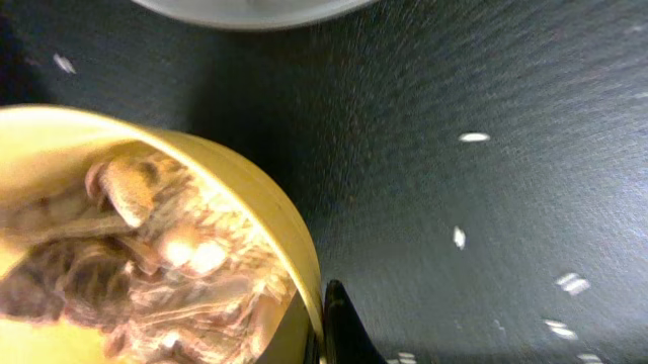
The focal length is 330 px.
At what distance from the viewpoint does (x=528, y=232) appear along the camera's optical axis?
0.365 ft

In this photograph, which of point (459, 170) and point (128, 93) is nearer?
point (459, 170)

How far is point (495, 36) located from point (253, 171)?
0.270ft

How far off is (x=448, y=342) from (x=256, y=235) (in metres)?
0.091

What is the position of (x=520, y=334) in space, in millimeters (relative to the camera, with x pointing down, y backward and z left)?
(58, -125, -75)

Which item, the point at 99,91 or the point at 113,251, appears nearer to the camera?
the point at 113,251

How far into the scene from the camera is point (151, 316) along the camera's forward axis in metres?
0.120

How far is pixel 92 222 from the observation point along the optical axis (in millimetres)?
117

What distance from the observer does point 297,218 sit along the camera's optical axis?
110mm

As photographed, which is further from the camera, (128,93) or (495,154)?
(128,93)

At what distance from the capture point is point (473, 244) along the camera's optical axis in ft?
0.388

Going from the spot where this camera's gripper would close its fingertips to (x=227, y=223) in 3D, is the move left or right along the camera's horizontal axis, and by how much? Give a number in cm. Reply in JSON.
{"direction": "left", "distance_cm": 3.4}

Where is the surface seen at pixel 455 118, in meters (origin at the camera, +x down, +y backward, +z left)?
(-0.021, -0.105, -0.042)

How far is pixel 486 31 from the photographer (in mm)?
94

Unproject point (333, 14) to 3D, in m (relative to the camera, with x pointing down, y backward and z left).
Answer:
(-0.049, -0.095, -0.003)

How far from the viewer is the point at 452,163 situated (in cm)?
11.0

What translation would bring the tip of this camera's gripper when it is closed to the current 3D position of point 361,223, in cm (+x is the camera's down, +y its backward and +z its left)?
(-1.8, -3.3, -1.5)

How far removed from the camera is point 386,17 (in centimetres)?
10.1

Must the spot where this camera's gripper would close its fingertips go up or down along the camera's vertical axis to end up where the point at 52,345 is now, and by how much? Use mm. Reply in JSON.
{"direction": "down", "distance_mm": 23}

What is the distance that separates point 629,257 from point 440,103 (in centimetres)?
7.9

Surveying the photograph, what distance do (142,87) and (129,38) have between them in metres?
0.018

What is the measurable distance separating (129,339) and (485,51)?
15.5cm

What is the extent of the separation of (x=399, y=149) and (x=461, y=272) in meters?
0.053

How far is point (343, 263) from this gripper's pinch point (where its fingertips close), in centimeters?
4.2

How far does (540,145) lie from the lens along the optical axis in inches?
3.98
